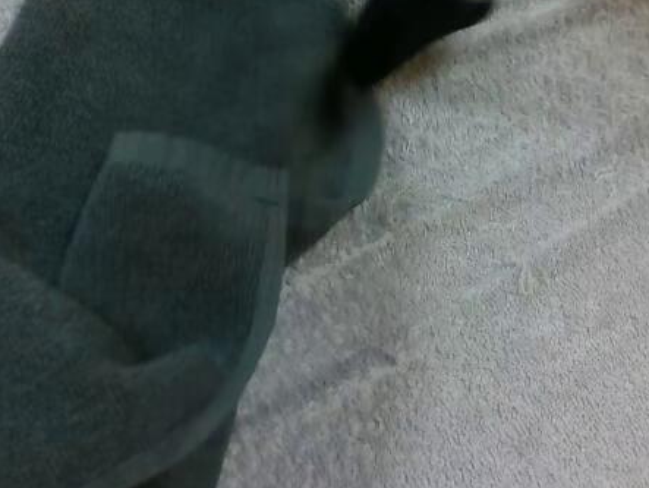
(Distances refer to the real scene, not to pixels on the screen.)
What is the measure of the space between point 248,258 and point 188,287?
2.1 cm

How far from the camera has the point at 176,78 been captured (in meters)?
0.305

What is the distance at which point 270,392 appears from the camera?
34.3 cm

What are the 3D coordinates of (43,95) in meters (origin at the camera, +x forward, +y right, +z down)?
(0.315, -0.096, -0.051)

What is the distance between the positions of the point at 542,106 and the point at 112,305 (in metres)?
0.237

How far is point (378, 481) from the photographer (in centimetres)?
34.2

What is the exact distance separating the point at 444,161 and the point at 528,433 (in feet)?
0.399

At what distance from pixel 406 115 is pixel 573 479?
170 mm

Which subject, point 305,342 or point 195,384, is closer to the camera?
point 195,384

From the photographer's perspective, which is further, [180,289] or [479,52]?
[479,52]

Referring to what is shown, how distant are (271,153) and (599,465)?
18.9cm

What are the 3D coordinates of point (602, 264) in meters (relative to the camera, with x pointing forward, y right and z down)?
(0.398, 0.126, 0.009)

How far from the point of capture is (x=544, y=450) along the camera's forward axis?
1.184 feet

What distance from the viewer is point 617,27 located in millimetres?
440

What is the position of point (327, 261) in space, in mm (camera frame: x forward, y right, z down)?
(364, 1, 7)

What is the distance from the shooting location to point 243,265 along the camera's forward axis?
0.919 ft

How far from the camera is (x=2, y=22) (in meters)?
0.352

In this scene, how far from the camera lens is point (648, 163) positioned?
0.421 m

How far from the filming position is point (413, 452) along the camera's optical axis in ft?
1.145

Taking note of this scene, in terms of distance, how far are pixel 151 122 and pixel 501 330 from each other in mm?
171

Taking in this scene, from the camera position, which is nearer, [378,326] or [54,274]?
[54,274]
